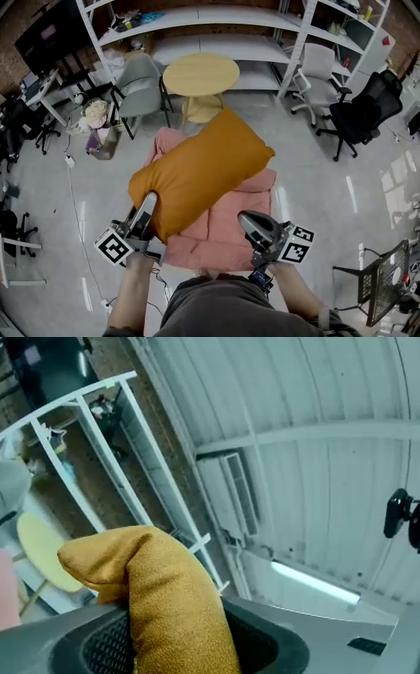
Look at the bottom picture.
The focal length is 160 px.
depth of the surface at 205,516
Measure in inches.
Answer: approx. 118.7 inches
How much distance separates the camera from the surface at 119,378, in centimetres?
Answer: approx. 120.6 centimetres
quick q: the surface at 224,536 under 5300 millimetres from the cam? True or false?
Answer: true
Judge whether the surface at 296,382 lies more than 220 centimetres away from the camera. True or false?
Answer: false
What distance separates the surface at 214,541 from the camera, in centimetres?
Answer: approx. 325.9 centimetres
